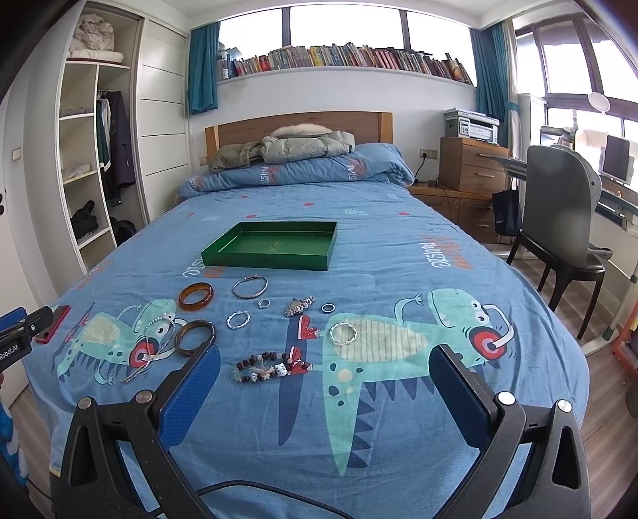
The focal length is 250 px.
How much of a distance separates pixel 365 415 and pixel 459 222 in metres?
1.872

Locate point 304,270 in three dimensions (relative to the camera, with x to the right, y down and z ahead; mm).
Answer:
(-42, -4, 506)

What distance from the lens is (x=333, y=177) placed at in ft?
4.765

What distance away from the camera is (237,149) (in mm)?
1455

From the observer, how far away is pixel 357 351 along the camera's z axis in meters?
0.322

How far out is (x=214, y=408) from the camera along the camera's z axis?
0.244 m

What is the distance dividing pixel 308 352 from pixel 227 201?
106.7 cm

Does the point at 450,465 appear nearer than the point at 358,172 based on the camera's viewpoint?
Yes

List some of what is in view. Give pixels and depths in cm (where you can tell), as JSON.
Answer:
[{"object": "amber bangle", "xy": [195, 296]}, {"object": "chair", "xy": [562, 223]}, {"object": "dark brown bangle", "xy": [194, 337]}, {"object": "brooch", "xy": [299, 306], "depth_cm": 39.3}, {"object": "printer", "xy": [470, 127], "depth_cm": 143.5}, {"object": "silver chain necklace", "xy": [153, 347]}]

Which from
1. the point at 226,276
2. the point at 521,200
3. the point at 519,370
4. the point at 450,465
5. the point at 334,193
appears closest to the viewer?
the point at 450,465

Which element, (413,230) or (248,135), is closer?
(413,230)

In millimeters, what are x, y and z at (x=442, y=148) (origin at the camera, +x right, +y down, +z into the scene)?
(1017, -1073, 1764)

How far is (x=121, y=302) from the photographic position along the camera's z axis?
16.68 inches

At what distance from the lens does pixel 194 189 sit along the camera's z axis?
1.431m

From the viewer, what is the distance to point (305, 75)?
1.545 meters

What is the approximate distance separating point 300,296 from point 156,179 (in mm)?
1743

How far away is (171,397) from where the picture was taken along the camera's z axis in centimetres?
6.2

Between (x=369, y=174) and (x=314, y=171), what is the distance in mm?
348
